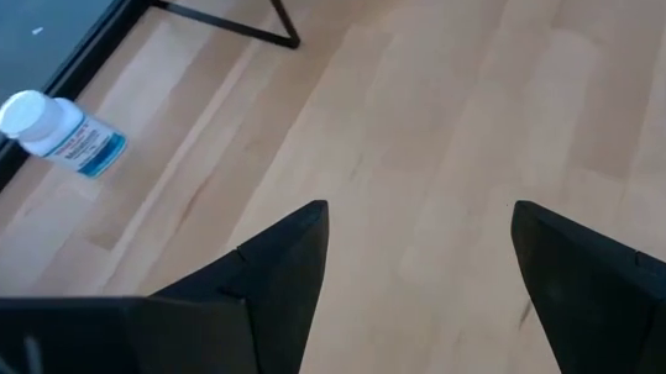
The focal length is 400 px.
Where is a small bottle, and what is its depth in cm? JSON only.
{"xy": [59, 133], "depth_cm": 32.7}
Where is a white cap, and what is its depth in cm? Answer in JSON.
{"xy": [26, 116], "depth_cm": 31.2}
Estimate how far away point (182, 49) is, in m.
0.427
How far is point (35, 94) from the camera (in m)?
0.319
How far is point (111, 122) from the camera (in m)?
0.401
